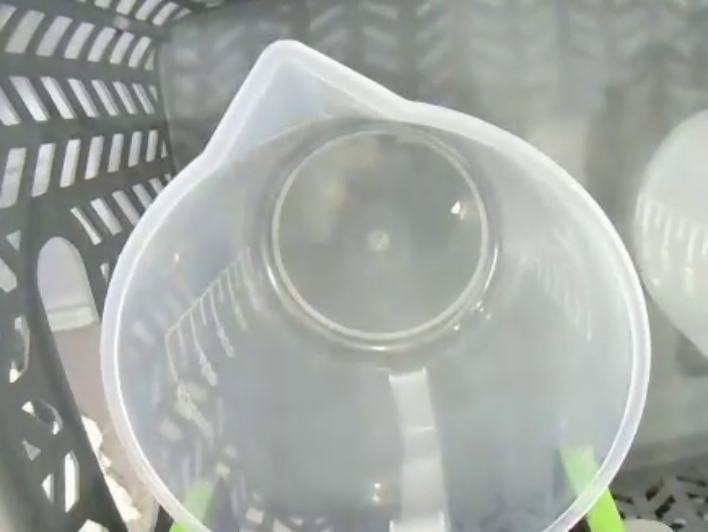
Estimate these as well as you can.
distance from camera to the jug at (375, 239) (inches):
7.7
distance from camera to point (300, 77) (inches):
3.2
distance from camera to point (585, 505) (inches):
3.8
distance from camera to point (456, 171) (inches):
7.4
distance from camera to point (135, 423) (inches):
3.9
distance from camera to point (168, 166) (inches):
7.6
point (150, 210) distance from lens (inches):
3.4
